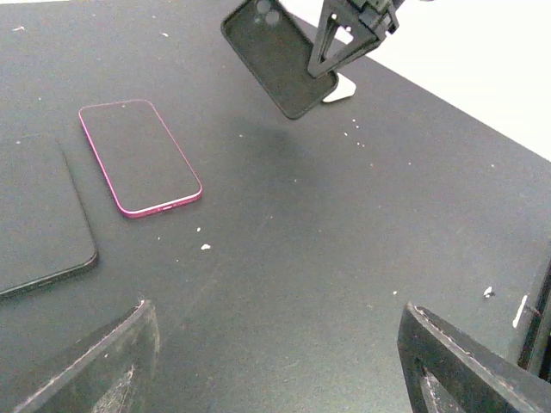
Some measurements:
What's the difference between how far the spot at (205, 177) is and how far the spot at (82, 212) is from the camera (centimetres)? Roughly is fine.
6 cm
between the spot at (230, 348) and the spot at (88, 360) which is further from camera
the spot at (230, 348)
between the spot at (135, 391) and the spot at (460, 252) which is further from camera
the spot at (460, 252)
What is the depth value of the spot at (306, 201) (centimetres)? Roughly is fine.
33 cm
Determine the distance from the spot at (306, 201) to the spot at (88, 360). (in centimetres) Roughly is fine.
27 cm
